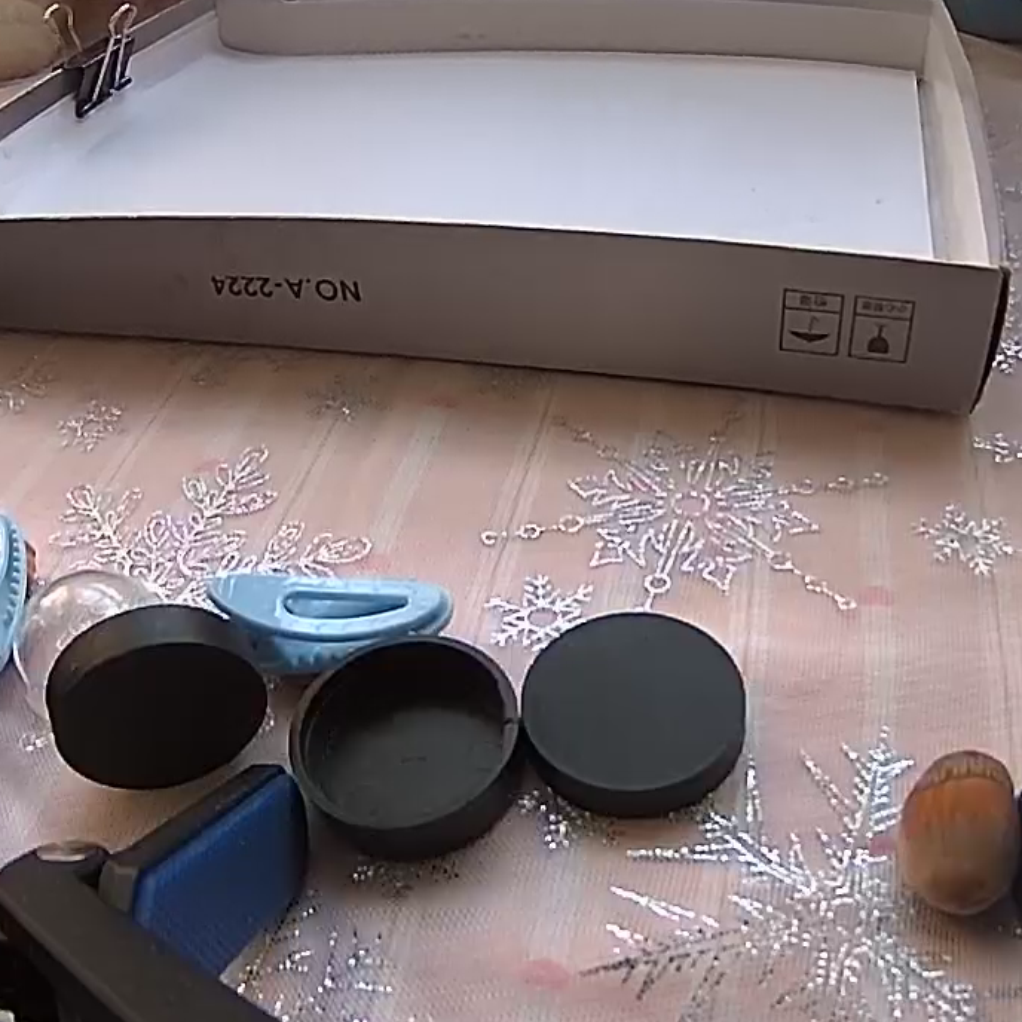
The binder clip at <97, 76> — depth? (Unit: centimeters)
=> 34.4 cm, roughly.
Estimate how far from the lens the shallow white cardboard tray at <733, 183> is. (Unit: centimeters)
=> It's 31.2 cm away.
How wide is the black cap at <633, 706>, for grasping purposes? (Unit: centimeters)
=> Around 3.3 cm, I'd say.
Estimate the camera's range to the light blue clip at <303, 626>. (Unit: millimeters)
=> 167 mm, roughly.
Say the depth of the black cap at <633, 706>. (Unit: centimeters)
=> 16.3 cm.
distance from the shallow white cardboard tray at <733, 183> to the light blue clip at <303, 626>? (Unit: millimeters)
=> 200 mm
